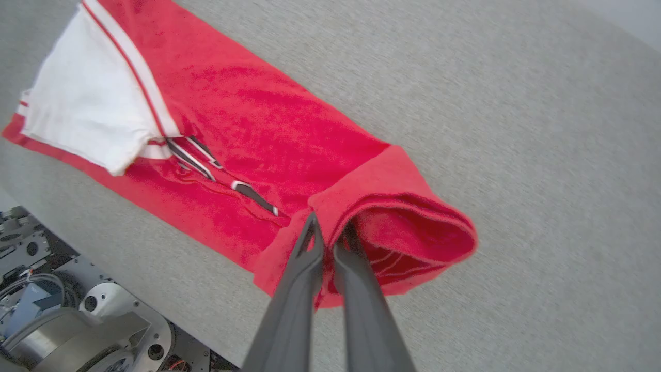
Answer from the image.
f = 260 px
point (265, 157) depth from viewpoint = 20.2 centimetres
real distance point (601, 145) to point (570, 155) = 3.8 centimetres
point (612, 138) depth (from camera) = 22.3 centimetres
point-to-point distance point (265, 157)–point (295, 64) = 8.8 centimetres
point (215, 14) camera distance = 22.7 centimetres
point (601, 145) distance to camera = 22.1 centimetres
